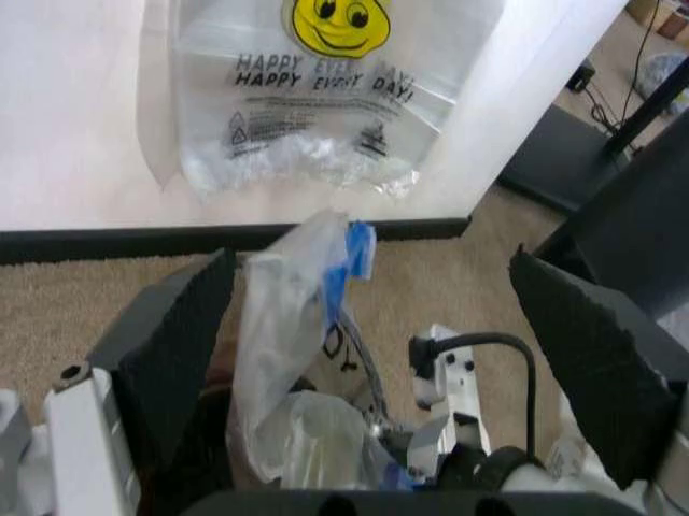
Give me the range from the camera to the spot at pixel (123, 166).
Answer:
Roughly 44.6 centimeters from the viewpoint.
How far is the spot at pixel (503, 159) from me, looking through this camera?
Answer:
Depth: 72.8 centimeters.
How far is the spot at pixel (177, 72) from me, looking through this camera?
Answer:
Depth: 31.7 centimeters.
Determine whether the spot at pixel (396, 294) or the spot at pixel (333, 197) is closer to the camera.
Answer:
I'd say the spot at pixel (333, 197).
